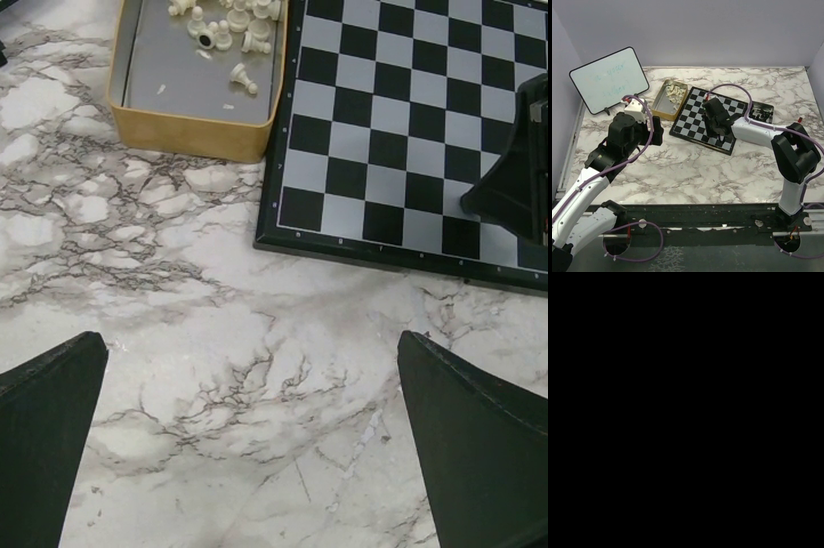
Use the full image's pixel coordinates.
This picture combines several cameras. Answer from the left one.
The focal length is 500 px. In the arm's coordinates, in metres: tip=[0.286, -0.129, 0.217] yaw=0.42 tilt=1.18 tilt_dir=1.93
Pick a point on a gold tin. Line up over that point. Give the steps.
Gold tin: pixel (191, 128)
Spot straight below the gripper: (218, 395)
Error right in the image: about -0.027 m
Error up in the image: about 0.180 m
Image right, in the arm's axes = (cos(yaw), sin(yaw)) = (cos(0.42), sin(0.42)) = (0.913, 0.408)
Image up, in the arm's axes = (-sin(yaw), cos(yaw)) = (-0.408, 0.913)
Move = error right * image right + error up * image up = -0.027 * (0.913, 0.408) + 0.180 * (-0.408, 0.913) = (-0.098, 0.153) m
Target = tip + move = (0.286, -0.129) + (-0.098, 0.153) = (0.188, 0.024) m
Distance to move = sqrt((-0.098)^2 + 0.153^2) = 0.182 m
Lined up before moving (within 0.02 m)? 0.182 >= 0.02, so no
